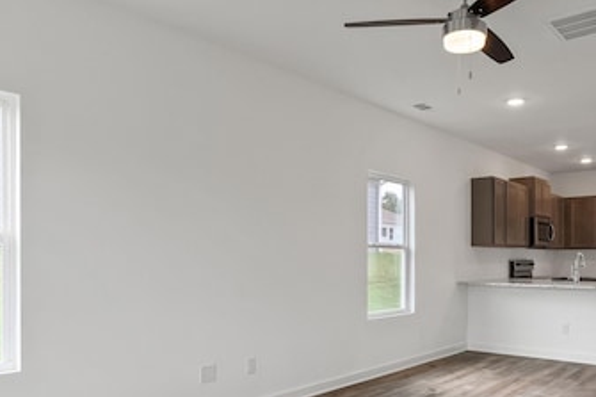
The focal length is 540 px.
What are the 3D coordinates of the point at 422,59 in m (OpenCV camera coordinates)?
(0.99, -1.08, 4.26)

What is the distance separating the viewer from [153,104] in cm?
373

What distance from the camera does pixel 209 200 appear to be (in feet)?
13.1

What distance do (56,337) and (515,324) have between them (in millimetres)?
5243

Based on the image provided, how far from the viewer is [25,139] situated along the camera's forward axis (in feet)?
10.4

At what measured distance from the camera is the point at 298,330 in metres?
4.53

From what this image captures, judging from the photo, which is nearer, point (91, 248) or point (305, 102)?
point (91, 248)

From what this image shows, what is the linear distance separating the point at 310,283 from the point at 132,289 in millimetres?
1665

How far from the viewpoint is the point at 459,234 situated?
6738 mm

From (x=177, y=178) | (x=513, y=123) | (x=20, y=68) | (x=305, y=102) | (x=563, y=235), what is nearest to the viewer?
(x=20, y=68)

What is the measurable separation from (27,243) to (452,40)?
8.35ft

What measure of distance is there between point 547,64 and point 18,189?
3.84m

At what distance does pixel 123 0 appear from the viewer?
11.7 ft

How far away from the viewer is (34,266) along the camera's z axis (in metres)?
3.12

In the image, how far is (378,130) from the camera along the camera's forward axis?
5586mm

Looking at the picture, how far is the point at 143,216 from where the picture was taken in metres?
3.60

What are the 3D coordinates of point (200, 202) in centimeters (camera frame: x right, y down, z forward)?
(-68, 4, 393)

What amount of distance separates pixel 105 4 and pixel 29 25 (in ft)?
1.65

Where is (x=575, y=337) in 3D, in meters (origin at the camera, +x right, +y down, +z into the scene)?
(3.23, 1.61, 5.82)

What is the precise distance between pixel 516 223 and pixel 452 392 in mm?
3642

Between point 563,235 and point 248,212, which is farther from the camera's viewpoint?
point 563,235

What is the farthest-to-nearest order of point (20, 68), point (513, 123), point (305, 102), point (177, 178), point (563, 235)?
point (563, 235) > point (513, 123) > point (305, 102) > point (177, 178) > point (20, 68)

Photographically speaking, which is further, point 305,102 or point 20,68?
point 305,102
